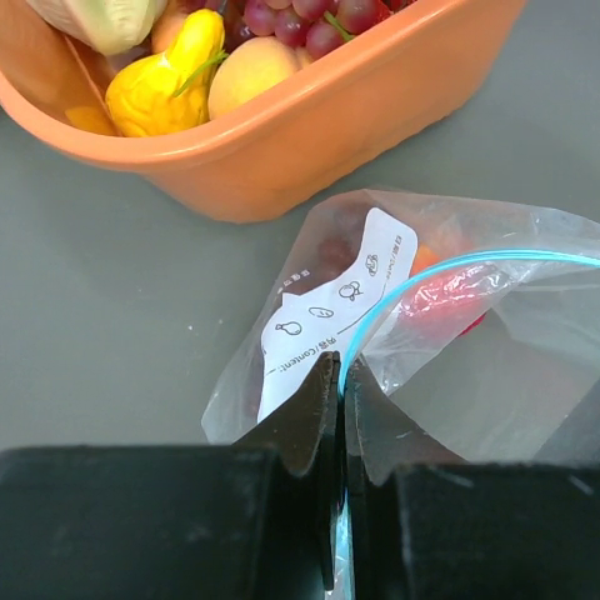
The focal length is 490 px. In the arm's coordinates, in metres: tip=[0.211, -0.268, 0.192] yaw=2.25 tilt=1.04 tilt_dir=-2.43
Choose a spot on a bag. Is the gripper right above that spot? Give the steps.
Bag: at (598, 356)
Where the gripper would land: (359, 375)
Offset right in the image ≈ 0.156 m
Offset up in the image ≈ 0.012 m
Image right, in the arm's axes = (cos(yaw), sin(yaw)) = (cos(2.25), sin(2.25)) = (-0.628, 0.778)
Image up, in the arm's axes = (-sin(yaw), cos(yaw)) = (-0.778, -0.628)
Move = offset right × image right + offset up × image up = 0.156 × (-0.628, 0.778) + 0.012 × (-0.778, -0.628) = (-0.107, 0.114) m
Goal = tip + move = (0.211, -0.268) + (-0.107, 0.114) = (0.104, -0.154) m
Length of the move = √((-0.107)² + 0.114²) = 0.156 m
Lined up (within 0.02 m)? 0.156 ≥ 0.02, so no
